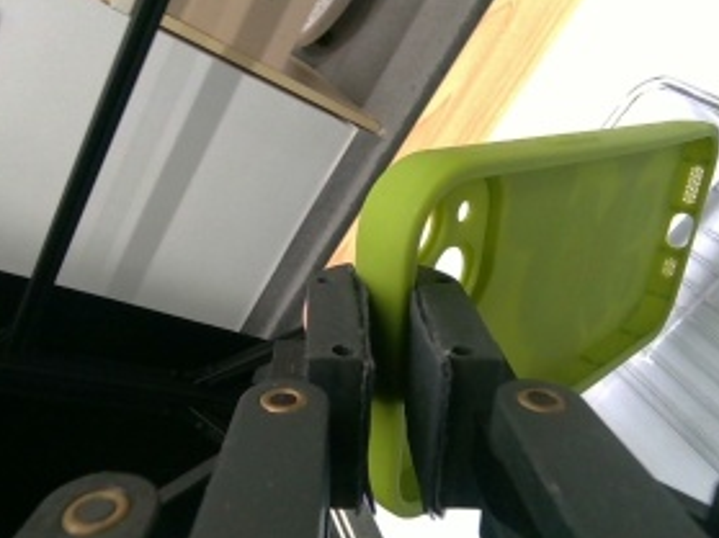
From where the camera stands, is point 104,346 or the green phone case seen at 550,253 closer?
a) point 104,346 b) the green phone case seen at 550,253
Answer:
b
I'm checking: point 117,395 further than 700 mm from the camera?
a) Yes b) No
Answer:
a
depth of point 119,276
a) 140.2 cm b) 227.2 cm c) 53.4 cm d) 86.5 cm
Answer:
a
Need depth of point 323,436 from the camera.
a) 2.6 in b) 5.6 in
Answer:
a
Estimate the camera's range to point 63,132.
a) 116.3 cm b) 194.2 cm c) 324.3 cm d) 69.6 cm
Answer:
a
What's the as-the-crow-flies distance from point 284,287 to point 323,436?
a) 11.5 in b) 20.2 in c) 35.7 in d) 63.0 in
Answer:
d
